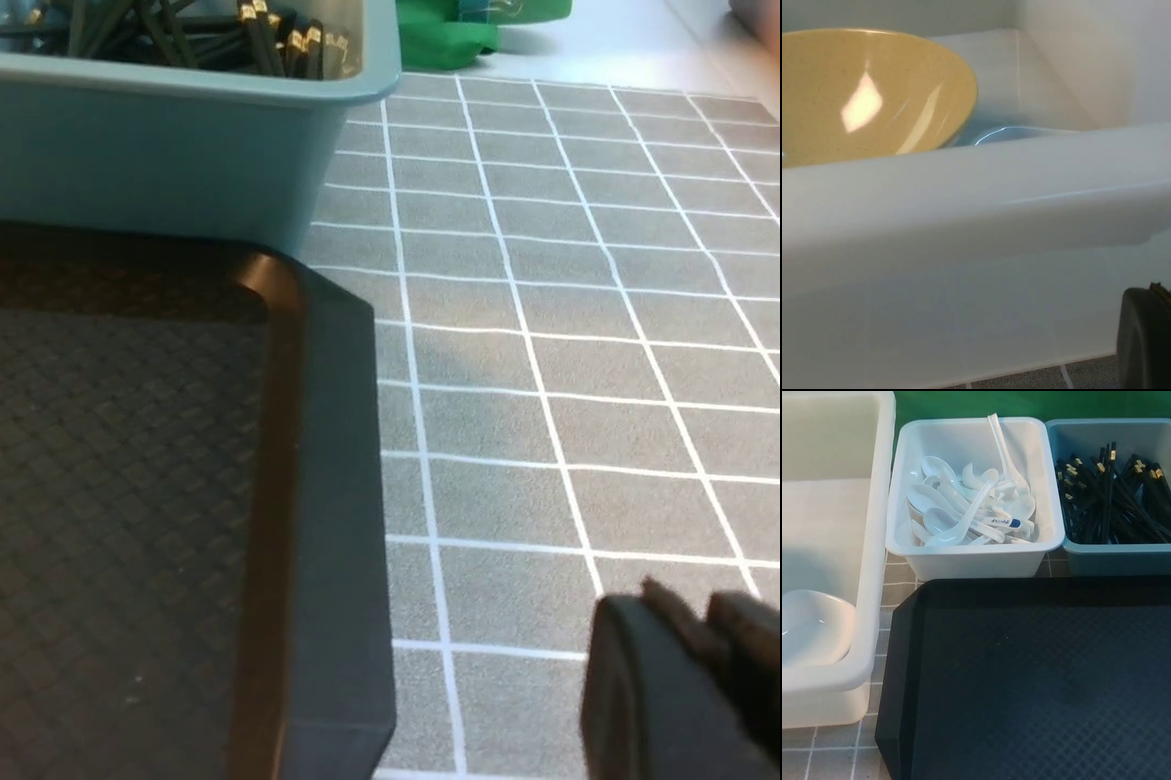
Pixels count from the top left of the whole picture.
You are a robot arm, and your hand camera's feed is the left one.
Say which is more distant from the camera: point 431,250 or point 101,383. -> point 431,250
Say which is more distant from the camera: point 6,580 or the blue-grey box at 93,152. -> blue-grey box at 93,152
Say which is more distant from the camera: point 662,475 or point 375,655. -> point 662,475
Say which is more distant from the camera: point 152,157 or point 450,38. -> point 450,38
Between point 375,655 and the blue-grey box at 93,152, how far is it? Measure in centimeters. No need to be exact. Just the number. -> 23
